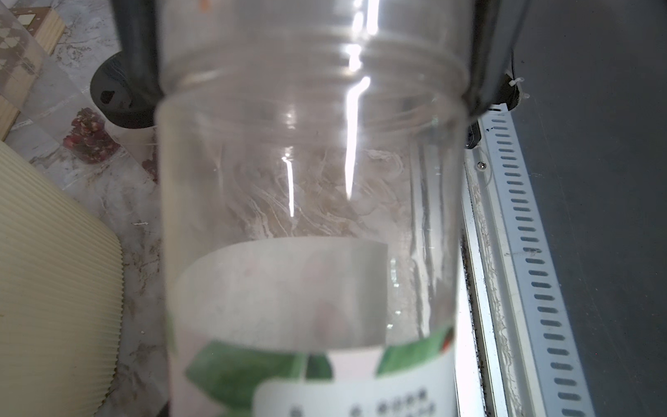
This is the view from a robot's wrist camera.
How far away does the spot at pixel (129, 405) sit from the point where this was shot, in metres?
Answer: 0.221 metres
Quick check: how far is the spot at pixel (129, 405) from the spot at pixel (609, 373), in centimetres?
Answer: 41.6 centimetres
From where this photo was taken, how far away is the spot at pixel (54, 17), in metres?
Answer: 0.407 metres
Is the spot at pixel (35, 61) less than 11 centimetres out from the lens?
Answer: nope
